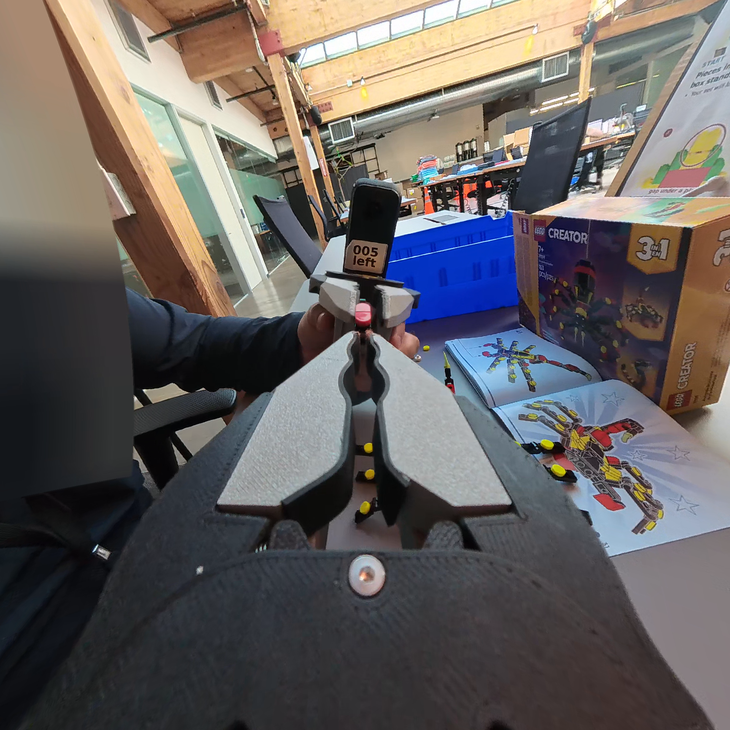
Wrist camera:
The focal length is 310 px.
What's the depth to point (512, 388)? Answer in centimeters. -> About 28.5 cm.
Given 58 cm, is point (219, 283) nearer the camera than that? -> No.
Q: distance between point (711, 181) and point (8, 729)? Answer in centimeters. -> About 64.4 cm.
